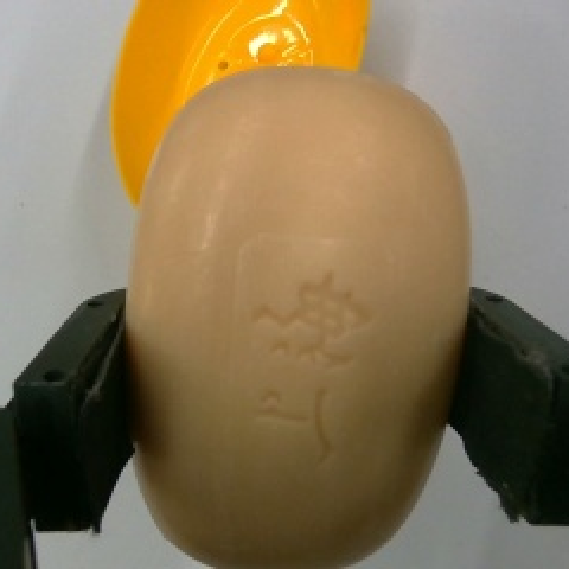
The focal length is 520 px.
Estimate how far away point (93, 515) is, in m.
0.072
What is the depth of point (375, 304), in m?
0.075
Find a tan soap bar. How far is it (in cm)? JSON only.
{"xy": [299, 292], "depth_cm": 7.4}
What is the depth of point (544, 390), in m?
0.069
